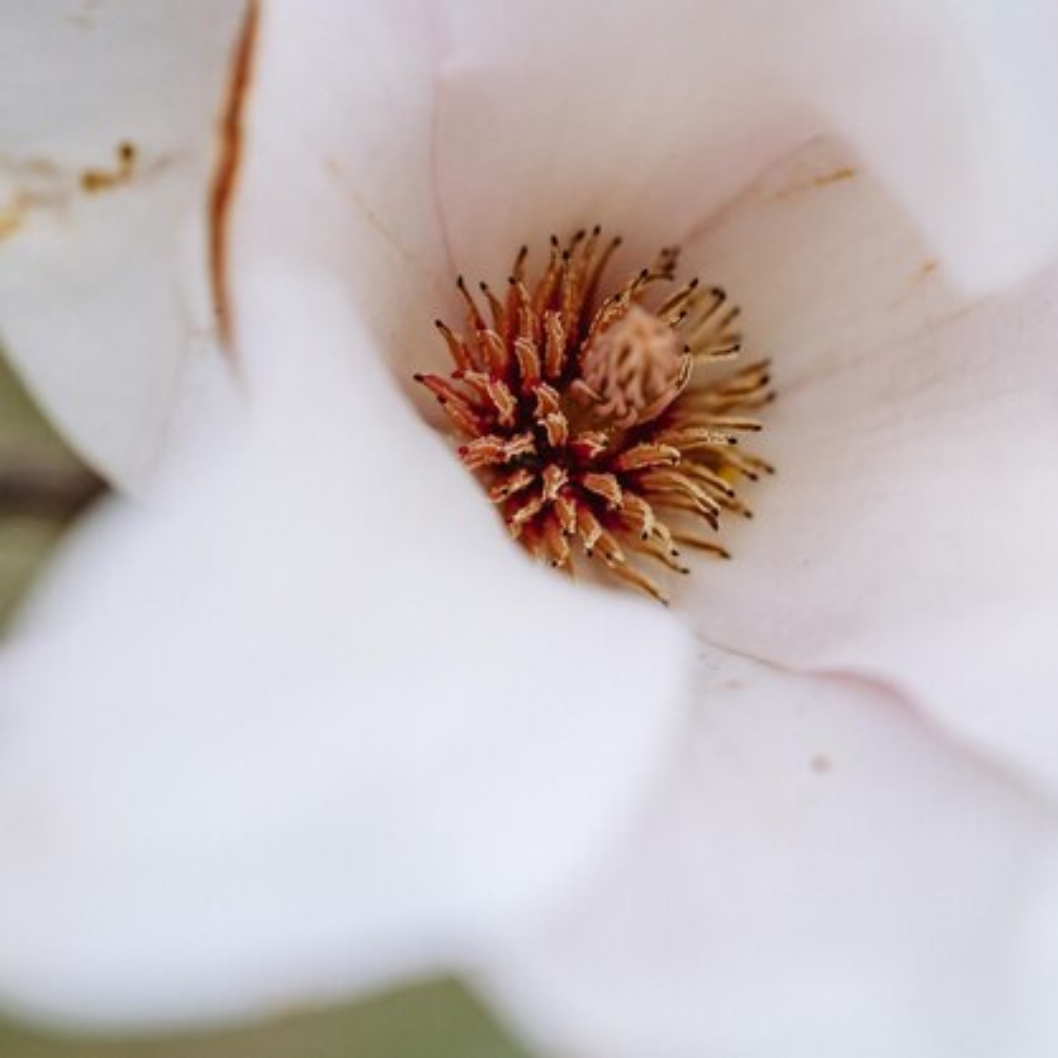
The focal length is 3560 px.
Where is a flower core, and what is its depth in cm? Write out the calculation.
Pixel: (605, 409)
Edges: (508, 277), (721, 556)
Size in the image = sqrt((721 - 508)^2 + (556 - 277)^2) = 351 px
Physical size: about 2.4 cm
Depth = focal length * physical size / size in the image = 3560 * 2.4 / 351 = 24.3 cm
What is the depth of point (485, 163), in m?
0.223
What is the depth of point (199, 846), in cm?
17.5
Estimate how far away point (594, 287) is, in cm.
24.4
